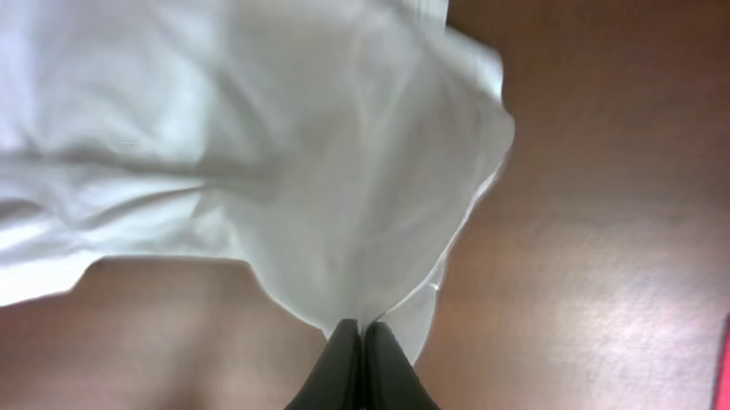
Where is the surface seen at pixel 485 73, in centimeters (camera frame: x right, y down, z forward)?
(9.1, -9.6, 27.2)

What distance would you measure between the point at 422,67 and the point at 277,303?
26.3 centimetres

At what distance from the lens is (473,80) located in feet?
0.903

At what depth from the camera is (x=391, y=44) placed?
277 millimetres

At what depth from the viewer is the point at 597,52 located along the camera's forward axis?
252 millimetres

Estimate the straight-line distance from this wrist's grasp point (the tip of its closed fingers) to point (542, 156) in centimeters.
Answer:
24.0

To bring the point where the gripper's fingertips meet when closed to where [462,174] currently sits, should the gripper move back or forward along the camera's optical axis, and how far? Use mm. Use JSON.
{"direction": "forward", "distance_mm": 201}

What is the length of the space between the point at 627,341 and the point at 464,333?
13.1 centimetres

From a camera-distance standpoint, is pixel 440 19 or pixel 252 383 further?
pixel 252 383

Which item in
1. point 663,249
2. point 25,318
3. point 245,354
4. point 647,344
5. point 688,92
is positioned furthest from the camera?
point 25,318

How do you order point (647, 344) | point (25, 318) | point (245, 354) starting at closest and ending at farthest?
point (647, 344), point (245, 354), point (25, 318)

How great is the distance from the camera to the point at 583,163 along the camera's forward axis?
27.3cm

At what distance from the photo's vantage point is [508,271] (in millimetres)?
311

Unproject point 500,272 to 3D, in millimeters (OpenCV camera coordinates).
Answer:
(117, 59, 313)

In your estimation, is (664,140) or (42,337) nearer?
(664,140)

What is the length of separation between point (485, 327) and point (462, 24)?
25.2 centimetres

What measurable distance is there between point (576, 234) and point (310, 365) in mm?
286

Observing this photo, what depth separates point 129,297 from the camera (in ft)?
1.409

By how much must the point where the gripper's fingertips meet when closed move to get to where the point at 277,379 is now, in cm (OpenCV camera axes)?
(-9.3, 16.1, 31.4)

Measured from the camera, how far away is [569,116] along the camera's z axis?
26.7 centimetres

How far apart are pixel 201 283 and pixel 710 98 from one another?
45.9 cm

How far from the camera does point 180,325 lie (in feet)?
1.384

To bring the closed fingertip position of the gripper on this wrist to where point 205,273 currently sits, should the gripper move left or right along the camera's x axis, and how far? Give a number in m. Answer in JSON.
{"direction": "left", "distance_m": 0.165}

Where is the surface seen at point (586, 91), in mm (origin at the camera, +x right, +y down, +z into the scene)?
(159, -79, 260)

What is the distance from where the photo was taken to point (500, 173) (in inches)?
11.42

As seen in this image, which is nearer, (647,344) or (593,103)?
(593,103)

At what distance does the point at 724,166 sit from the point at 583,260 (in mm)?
109
